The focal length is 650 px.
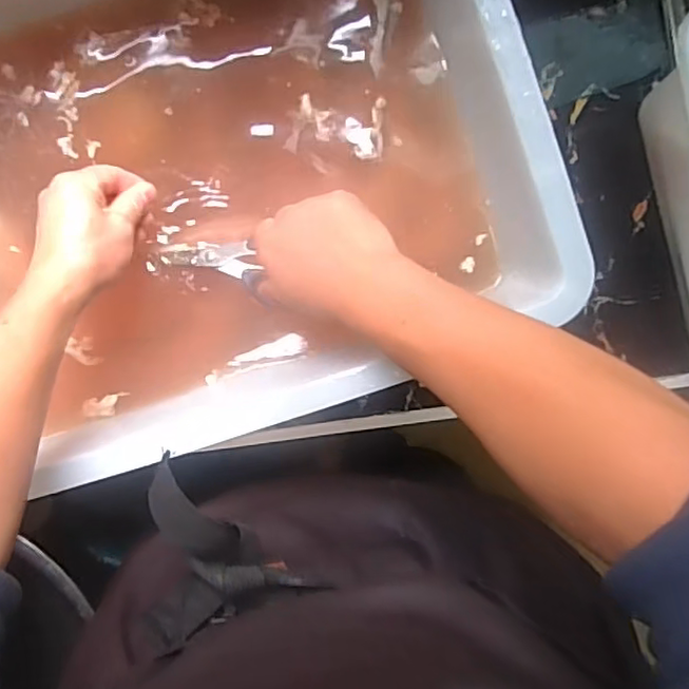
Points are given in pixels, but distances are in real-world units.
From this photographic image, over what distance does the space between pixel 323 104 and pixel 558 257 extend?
21.4cm

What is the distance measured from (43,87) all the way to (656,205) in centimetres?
52.6

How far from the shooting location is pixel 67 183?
0.43 meters

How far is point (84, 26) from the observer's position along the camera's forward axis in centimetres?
48.8

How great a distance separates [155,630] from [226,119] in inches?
14.78

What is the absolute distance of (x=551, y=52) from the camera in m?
0.59

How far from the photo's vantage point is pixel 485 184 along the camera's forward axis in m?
0.52

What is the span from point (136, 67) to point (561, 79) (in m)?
0.37

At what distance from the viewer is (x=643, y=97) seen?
59.8 cm

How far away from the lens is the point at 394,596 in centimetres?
32.4

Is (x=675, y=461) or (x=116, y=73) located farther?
(x=116, y=73)

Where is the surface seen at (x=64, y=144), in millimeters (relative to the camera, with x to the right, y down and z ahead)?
(-228, -164, 499)

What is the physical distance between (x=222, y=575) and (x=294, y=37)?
39.9cm

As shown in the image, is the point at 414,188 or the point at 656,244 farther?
the point at 656,244

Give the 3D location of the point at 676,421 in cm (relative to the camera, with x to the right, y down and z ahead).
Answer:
(14.3, 3.3, 31.6)

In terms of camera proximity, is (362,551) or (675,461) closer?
(675,461)

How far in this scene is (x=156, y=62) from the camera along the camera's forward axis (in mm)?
495

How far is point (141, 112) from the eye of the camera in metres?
0.50

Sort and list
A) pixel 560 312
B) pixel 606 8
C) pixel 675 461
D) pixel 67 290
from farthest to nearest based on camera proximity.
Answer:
pixel 606 8 → pixel 560 312 → pixel 67 290 → pixel 675 461

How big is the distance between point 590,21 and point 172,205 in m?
0.40

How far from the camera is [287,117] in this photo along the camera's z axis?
518 mm

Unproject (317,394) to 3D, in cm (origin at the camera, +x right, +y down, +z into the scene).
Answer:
(-2.1, 3.4, 46.2)

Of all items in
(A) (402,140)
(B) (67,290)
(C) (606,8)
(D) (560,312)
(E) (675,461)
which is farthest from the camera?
(C) (606,8)
